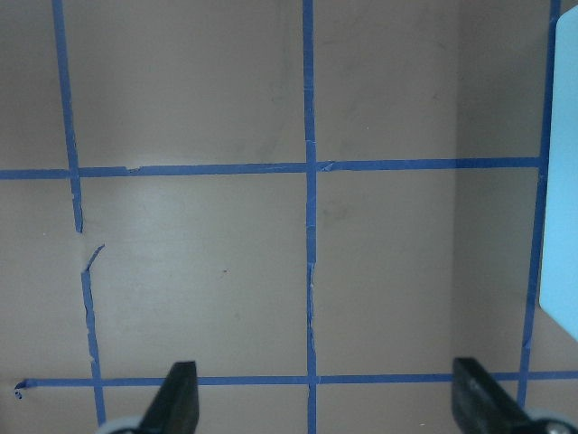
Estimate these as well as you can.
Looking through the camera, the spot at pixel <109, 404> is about 49.0 cm away.
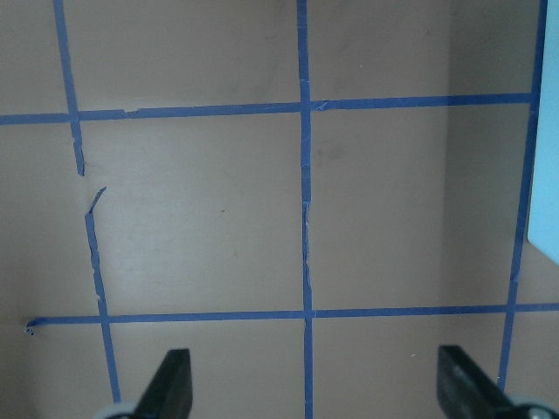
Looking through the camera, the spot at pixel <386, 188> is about 44.8 cm away.
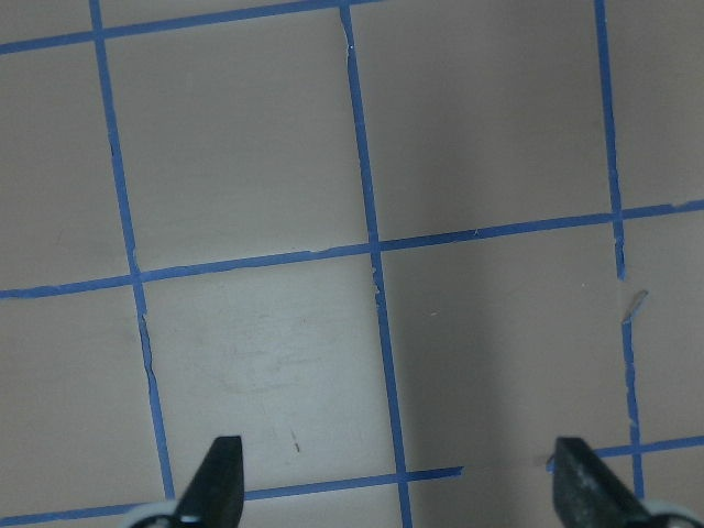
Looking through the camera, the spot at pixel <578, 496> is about 12.8 cm away.
